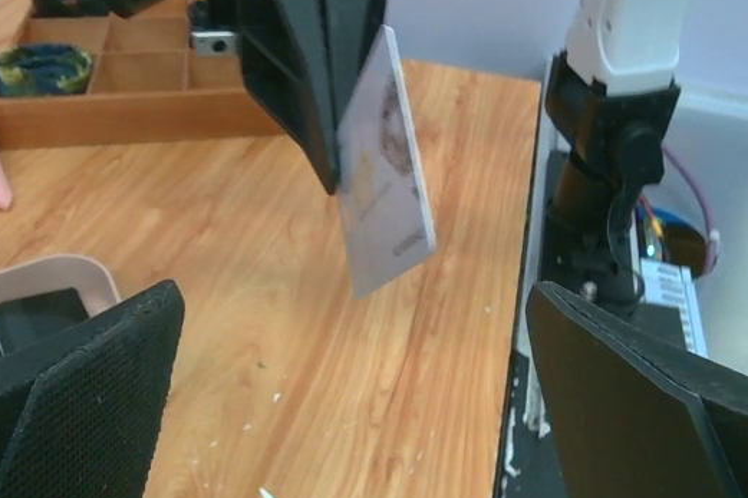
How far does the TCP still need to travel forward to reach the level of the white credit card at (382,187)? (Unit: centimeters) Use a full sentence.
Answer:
The approach depth from the fingertips to the white credit card at (382,187) is about 3.0 centimeters.
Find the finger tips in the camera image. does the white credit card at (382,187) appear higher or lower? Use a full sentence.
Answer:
The white credit card at (382,187) is higher in the camera image.
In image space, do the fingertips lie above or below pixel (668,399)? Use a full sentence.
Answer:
In the photo, the fingertips are above pixel (668,399).
